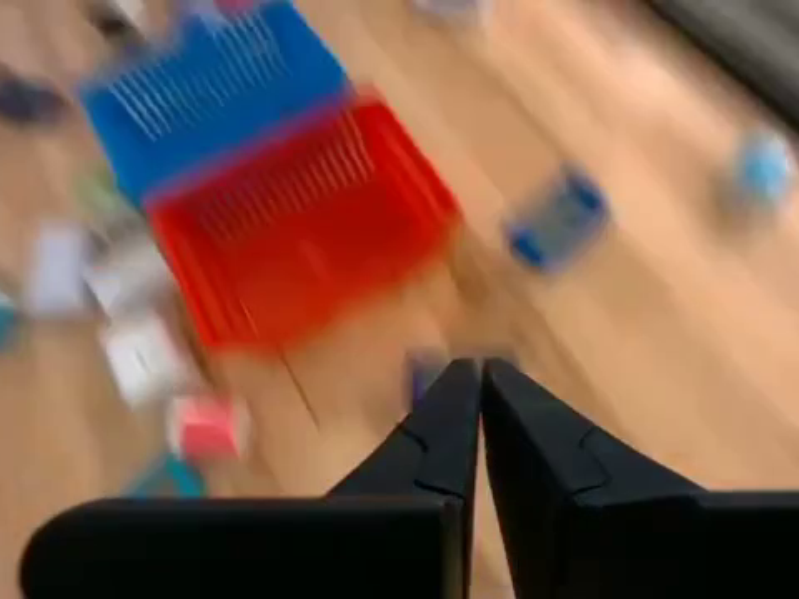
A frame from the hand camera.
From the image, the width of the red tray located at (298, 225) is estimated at 150 millimetres.
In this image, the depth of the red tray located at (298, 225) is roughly 355 millimetres.
